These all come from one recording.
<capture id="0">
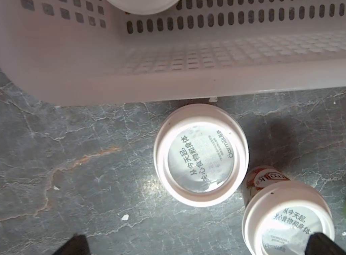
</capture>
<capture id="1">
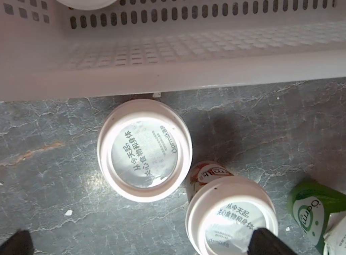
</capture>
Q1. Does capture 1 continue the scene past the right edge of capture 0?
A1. yes

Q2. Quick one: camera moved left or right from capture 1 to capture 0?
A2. left

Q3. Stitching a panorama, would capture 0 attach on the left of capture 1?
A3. yes

